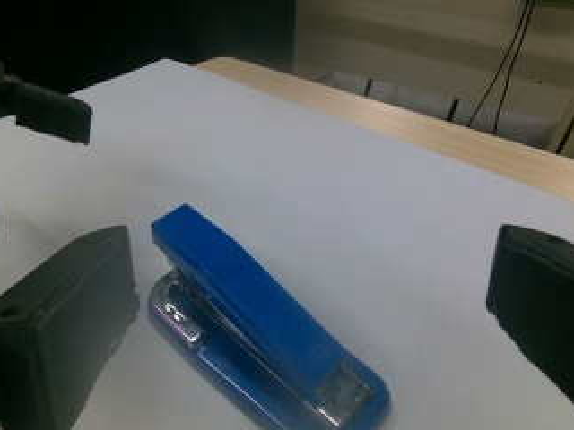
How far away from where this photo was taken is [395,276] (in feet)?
0.779

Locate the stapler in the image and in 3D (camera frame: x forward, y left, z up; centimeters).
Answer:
[255,318], at (16.4, 1.3, -4.3)

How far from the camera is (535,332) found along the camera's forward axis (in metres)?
0.080

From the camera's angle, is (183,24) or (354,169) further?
(183,24)

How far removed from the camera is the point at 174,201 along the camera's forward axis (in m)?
0.297

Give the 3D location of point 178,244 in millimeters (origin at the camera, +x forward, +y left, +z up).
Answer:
(182, 51, -14)

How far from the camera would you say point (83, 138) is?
21.7 cm

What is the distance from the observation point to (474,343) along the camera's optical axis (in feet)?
0.667

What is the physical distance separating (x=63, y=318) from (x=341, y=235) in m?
0.217

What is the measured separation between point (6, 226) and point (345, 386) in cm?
26.5

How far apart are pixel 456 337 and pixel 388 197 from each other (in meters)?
0.118

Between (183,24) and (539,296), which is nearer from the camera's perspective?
(539,296)

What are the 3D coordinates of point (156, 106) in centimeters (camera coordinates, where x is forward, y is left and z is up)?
(42.3, 14.3, 11.9)

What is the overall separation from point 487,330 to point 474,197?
0.117 meters

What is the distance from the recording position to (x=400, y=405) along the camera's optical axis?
0.589 ft

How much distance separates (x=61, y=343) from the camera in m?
0.060

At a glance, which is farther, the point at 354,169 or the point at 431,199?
the point at 354,169

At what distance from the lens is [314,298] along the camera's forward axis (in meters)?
0.226
